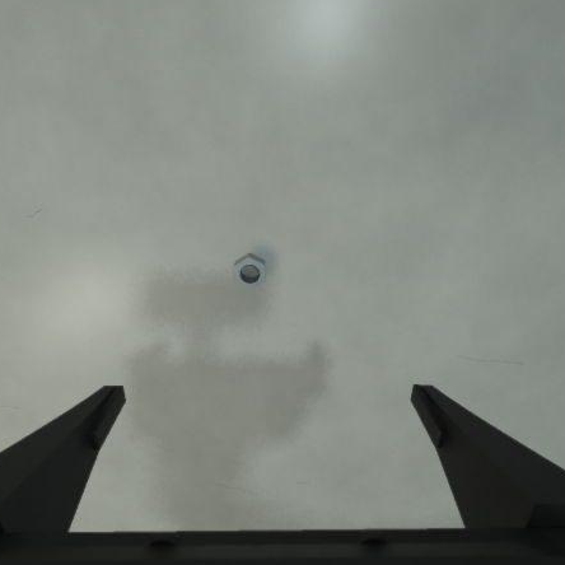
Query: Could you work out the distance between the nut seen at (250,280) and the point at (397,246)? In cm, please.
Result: About 9.7 cm apart.
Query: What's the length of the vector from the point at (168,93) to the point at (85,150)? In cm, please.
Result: That's roughly 5.9 cm.
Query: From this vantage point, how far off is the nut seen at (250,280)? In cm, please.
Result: Depth: 22.2 cm.
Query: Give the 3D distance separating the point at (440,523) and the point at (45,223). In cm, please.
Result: About 39.4 cm, straight-line.
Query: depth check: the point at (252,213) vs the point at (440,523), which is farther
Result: Probably the point at (440,523).
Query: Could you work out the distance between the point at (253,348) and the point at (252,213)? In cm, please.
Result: The distance is about 9.6 cm.
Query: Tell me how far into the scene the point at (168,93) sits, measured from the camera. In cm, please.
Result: Roughly 18.4 cm.
